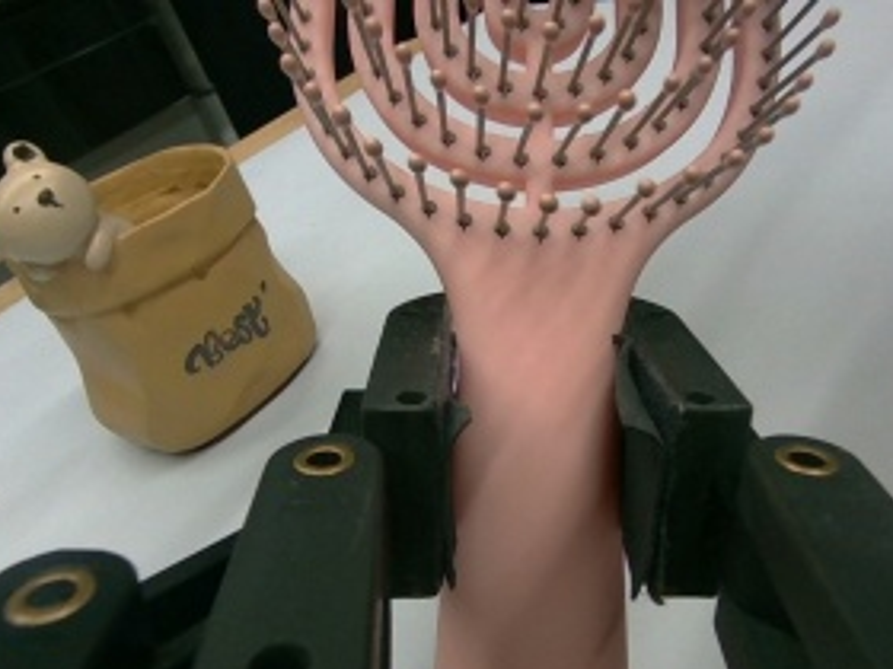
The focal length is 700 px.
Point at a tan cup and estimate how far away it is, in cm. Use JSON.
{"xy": [186, 329], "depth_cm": 21.8}
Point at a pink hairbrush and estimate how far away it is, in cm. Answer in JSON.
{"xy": [518, 103], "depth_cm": 10.0}
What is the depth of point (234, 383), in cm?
23.5
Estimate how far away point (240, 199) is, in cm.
22.6
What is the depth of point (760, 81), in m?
0.099
